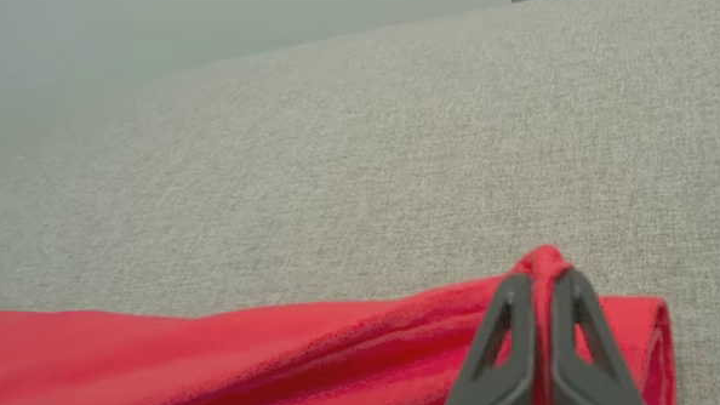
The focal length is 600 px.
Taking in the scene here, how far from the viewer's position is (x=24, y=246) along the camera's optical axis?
0.344m

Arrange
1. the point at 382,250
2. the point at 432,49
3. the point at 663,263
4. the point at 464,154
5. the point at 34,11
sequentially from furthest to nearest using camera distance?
the point at 34,11
the point at 432,49
the point at 464,154
the point at 382,250
the point at 663,263

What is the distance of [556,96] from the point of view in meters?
0.250

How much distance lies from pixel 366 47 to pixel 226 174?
0.434ft

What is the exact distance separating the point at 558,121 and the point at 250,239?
0.439 feet

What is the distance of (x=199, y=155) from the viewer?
342mm

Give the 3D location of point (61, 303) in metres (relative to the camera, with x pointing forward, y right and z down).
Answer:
(0.284, -0.121, 0.043)

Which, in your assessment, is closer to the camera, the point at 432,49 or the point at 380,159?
the point at 380,159

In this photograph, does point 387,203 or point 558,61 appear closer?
point 387,203

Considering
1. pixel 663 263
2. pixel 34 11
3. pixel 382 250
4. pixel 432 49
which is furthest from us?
pixel 34 11

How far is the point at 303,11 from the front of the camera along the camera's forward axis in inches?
29.77

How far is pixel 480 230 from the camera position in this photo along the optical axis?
207mm

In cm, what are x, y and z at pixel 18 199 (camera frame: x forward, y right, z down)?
(39.8, -19.0, -0.1)

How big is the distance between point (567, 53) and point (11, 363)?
0.257 metres

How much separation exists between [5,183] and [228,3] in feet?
1.395

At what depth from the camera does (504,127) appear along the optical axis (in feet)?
0.807

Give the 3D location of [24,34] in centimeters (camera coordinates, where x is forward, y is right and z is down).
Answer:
(94.0, -43.7, -22.3)

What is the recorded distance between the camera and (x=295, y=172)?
28.6 cm

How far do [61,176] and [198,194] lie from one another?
133 mm

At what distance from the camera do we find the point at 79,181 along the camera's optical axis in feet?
1.253

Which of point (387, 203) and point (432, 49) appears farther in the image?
point (432, 49)

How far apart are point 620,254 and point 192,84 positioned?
1.137 feet

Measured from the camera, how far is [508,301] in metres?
0.091
